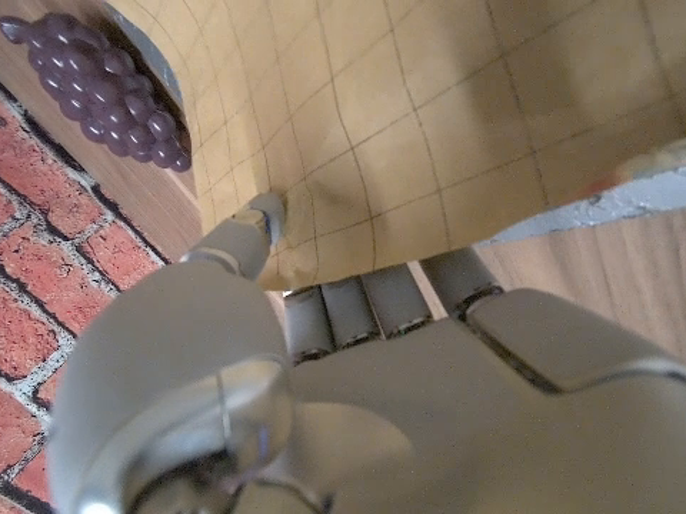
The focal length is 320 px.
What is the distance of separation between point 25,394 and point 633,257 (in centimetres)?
53.5

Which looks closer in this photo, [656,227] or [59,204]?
[656,227]

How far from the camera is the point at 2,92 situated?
0.34 meters

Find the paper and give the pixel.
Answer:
(435,116)

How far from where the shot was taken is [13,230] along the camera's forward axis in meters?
0.33

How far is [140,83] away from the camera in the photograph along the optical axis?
21.4cm

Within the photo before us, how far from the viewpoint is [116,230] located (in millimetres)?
403

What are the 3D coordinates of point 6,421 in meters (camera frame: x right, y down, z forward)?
(-0.361, 0.163, 0.303)

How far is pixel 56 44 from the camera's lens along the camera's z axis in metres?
0.19

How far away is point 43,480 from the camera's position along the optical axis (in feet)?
1.04

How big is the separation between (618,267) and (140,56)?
32.2cm

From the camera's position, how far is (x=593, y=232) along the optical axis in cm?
17.2

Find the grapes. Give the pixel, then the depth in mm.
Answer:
[106, 93], 199 mm

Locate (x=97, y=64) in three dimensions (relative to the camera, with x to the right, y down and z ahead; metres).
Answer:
(-0.159, -0.115, 0.194)

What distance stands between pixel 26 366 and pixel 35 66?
303mm

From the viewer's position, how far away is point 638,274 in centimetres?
17.7

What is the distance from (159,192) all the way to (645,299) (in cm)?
40.4

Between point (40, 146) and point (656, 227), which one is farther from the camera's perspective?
point (40, 146)

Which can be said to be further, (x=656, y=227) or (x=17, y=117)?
(x=17, y=117)
